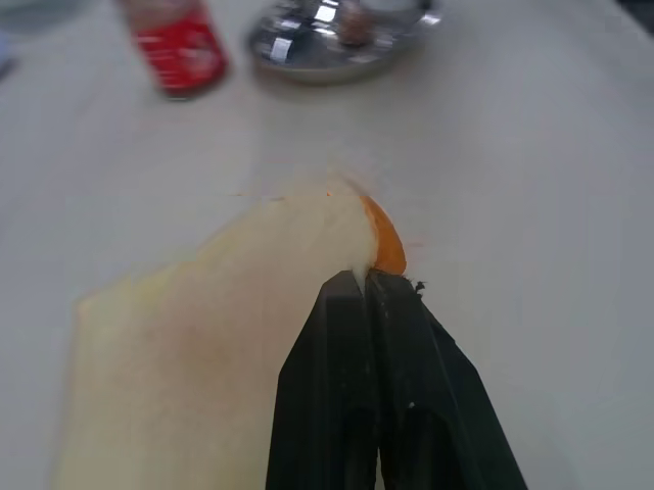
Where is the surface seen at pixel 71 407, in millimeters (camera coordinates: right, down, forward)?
(-102, 63, 158)

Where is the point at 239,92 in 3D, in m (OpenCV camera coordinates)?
(-0.063, -0.114, 0.290)

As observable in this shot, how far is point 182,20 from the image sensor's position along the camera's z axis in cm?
25.7

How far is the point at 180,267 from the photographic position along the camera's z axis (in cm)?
18.1

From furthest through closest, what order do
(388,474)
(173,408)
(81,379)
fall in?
1. (81,379)
2. (173,408)
3. (388,474)

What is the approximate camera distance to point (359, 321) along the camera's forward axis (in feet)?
0.23

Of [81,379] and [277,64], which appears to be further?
[277,64]

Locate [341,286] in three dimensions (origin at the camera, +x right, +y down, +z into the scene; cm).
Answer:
(0.3, 0.8, 8.4)

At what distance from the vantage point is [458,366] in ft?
0.21

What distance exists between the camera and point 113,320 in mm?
175

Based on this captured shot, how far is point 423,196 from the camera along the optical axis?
0.18 metres

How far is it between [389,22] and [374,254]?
225mm

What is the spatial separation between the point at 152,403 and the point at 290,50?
257 mm

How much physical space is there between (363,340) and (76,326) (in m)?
0.17

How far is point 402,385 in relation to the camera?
60 millimetres

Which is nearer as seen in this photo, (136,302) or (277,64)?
(136,302)

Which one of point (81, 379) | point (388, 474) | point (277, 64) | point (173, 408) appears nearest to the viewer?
point (388, 474)

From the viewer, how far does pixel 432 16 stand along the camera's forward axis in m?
0.26

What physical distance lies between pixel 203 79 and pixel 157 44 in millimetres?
36

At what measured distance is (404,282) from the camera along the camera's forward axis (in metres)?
0.08

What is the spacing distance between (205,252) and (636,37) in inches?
10.39

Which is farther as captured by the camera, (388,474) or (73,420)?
(73,420)

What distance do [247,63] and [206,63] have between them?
4.5 centimetres
